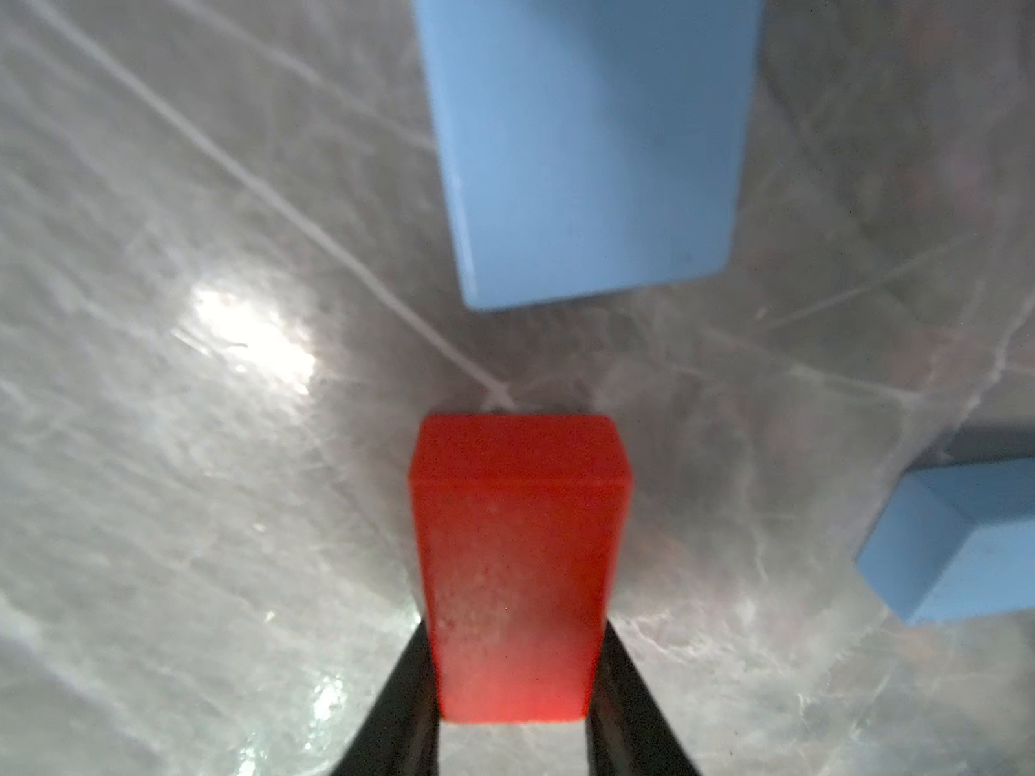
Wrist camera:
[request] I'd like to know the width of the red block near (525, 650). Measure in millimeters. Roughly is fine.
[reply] About 29 millimeters
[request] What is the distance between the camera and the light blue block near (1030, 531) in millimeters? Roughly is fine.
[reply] About 81 millimeters
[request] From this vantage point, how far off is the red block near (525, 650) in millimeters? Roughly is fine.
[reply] About 73 millimeters
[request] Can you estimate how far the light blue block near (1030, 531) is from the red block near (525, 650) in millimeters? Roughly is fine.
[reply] About 96 millimeters
